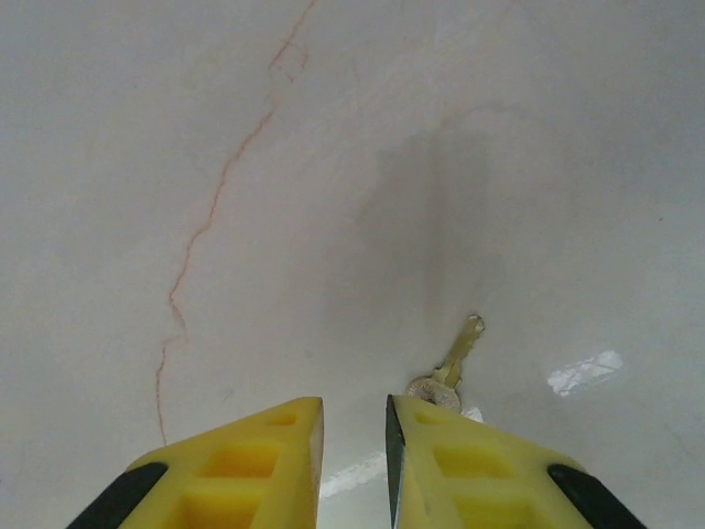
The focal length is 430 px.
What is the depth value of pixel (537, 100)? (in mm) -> Approximately 103 millimetres
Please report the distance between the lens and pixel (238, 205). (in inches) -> Approximately 4.7 inches
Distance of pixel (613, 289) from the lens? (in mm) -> Approximately 109 millimetres
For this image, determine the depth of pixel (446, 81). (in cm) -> Approximately 10.6 centimetres
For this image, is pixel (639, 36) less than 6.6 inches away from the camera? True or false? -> True
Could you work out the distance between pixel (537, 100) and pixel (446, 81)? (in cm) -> Approximately 2.2 centimetres
